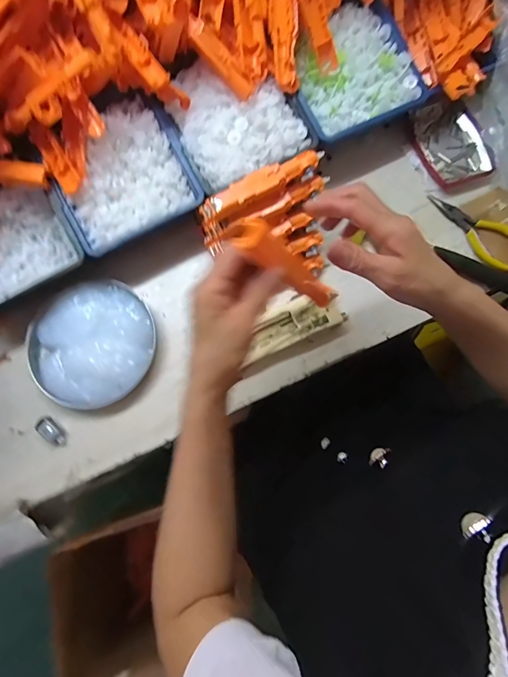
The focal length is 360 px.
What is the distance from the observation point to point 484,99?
0.466 meters

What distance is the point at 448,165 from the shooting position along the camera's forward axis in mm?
455

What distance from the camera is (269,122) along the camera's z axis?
0.409m

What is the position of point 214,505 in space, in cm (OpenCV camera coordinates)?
(-3.2, 13.5, 29.2)

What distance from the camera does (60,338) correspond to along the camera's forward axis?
1.334ft

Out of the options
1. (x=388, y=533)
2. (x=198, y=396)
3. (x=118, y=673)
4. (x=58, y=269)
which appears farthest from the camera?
(x=118, y=673)

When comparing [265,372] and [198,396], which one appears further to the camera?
[265,372]

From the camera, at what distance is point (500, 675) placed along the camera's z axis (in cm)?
14.5

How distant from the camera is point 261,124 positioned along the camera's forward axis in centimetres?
41.1

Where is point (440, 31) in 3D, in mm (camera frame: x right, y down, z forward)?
(224, -369, 431)

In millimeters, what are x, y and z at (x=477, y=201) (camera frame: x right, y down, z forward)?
(282, -173, 452)

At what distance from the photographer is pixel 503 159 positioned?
0.423 metres

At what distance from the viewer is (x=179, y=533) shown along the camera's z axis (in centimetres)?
29.0

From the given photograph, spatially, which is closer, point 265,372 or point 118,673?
point 265,372

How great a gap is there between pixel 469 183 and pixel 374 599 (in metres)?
0.581

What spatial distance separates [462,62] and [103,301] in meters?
0.510

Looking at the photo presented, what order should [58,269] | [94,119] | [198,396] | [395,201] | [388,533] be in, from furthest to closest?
[388,533] → [395,201] → [58,269] → [94,119] → [198,396]

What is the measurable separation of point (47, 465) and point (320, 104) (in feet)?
1.703

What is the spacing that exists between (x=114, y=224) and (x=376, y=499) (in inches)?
21.37

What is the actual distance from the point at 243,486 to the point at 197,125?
1.640 ft

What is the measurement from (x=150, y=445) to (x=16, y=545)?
17.1cm

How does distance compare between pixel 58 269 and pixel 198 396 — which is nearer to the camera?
pixel 198 396

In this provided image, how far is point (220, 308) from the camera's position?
0.254 m
